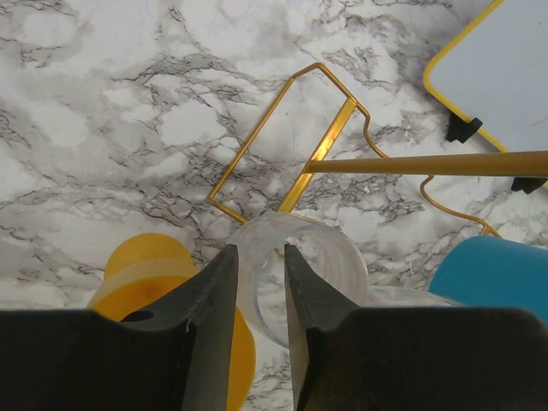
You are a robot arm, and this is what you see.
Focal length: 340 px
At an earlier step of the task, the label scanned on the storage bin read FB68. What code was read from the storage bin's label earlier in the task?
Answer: The code read from the storage bin's label was FB68.
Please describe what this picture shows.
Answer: A dark two-fingered gripper is positioned above a marbled white and grey surface holding a gold wire frame with a bar, a translucent cup-like object, yellow-orange and blue rounded objects, and part of a pale board with a yellow edge.
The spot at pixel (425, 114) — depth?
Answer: 40.5 cm
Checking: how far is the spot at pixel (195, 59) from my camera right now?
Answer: 30.0 cm
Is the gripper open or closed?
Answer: Partly open
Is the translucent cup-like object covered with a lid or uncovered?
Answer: Uncovered
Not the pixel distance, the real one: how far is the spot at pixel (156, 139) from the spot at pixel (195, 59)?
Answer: 8.1 cm
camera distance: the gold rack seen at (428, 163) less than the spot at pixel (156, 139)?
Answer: Yes
